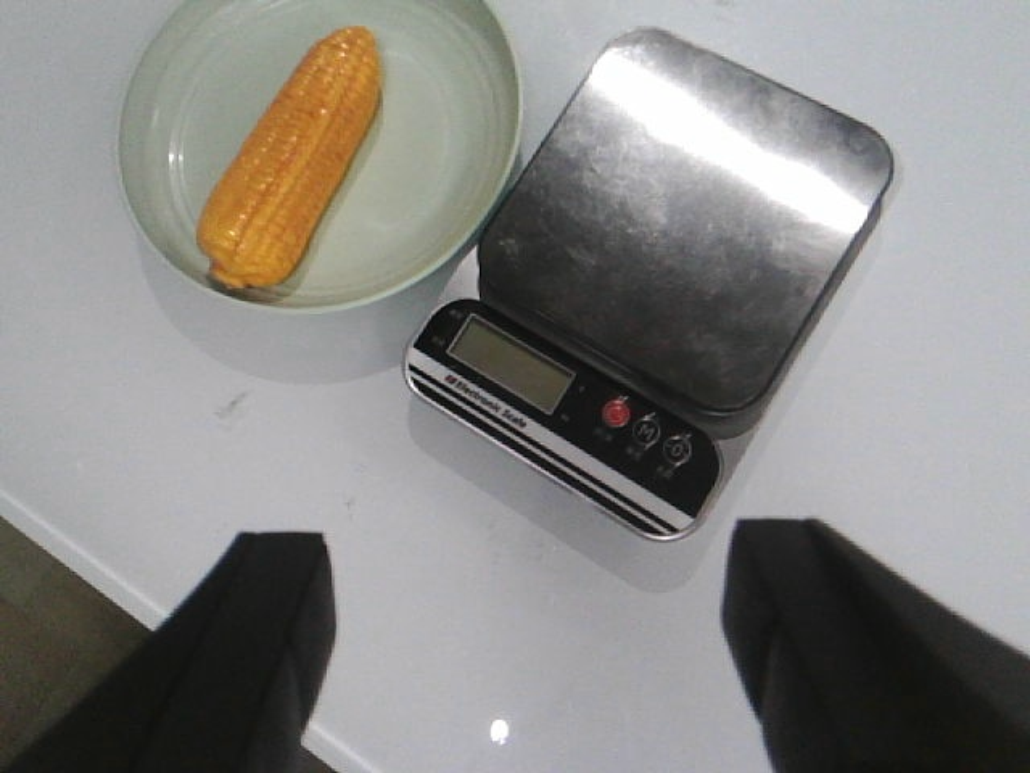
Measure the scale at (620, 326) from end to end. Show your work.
Physical size ≈ 19.6 cm
Opposite edges: (535, 466), (773, 83)
Apparent size = √((773 − 535)² + (466 − 83)²) = 451 px
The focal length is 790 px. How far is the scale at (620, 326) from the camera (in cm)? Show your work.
Distance = focal length × physical size / apparent size = 790 × 19.6 / 451 = 34.3 cm
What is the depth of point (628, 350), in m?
0.327
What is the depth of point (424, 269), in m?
0.352
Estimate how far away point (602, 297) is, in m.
0.333
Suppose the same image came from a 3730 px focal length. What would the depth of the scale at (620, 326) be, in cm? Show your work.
Distance = focal length × physical size / apparent size = 3730 × 19.6 / 451 = 162.1 cm
